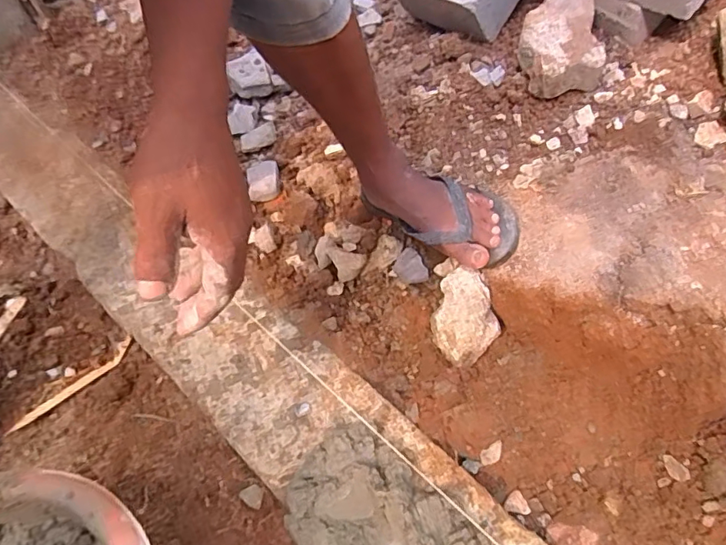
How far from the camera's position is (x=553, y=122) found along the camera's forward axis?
74.7cm

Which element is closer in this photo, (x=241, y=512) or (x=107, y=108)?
(x=241, y=512)

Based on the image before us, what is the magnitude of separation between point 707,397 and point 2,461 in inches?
33.62

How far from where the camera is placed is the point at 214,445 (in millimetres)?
686

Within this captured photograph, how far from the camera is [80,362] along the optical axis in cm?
81.6

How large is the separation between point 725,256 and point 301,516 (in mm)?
565

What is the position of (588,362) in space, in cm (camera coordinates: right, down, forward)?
(28.0, 11.2, 60.1)

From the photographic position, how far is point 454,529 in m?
0.547

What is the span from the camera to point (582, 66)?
2.345ft

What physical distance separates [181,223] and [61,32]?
1304mm

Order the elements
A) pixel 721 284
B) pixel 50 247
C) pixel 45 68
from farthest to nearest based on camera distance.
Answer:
pixel 45 68 → pixel 50 247 → pixel 721 284

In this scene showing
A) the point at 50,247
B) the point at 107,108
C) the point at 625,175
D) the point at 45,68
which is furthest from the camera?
the point at 45,68

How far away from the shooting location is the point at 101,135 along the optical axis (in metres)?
1.098

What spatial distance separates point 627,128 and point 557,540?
54.9cm

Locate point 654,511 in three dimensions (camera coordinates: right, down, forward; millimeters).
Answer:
(327, 267, 539)

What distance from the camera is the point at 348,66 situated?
54.2 centimetres

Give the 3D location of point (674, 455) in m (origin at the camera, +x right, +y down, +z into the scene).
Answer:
(0.354, 0.207, 0.540)

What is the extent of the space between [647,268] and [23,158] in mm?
1192

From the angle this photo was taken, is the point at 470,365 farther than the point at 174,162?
Yes

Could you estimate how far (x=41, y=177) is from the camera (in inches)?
42.38

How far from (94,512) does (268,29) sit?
43.6cm

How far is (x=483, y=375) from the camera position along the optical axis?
2.214 ft
